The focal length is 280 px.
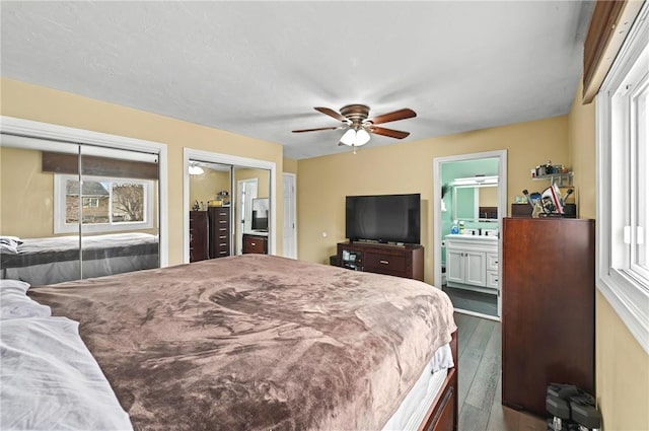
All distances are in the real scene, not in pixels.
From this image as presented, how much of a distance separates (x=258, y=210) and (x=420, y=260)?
2.53 metres

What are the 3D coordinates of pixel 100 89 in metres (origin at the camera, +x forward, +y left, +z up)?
(2.48, 1.96, 1.10)

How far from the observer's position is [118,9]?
1503mm

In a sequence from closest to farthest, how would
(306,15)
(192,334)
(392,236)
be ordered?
1. (192,334)
2. (306,15)
3. (392,236)

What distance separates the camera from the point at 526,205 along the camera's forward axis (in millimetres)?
2762

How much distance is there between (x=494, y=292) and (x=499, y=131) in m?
2.48

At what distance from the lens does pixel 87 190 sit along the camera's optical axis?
8.90 feet

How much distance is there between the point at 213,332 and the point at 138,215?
8.37 ft

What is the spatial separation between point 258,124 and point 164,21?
1.84 meters

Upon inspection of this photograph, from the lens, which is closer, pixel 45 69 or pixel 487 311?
pixel 45 69

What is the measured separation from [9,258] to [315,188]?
163 inches

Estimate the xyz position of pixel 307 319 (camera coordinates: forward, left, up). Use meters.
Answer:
(1.20, 0.07, -0.44)

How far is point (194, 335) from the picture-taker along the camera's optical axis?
3.50ft

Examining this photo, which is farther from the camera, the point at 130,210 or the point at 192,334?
the point at 130,210

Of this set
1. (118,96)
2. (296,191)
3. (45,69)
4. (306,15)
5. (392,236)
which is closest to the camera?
(306,15)

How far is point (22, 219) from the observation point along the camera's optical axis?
7.82 feet

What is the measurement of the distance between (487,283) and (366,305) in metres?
3.88

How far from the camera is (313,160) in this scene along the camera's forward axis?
5.57 metres

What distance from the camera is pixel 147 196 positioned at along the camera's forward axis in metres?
3.10

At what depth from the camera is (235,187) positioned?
4020 millimetres

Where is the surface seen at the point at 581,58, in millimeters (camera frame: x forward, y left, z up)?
(1936, -1757, 1074)

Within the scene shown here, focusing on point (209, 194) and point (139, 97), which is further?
point (209, 194)

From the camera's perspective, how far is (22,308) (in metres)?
1.12
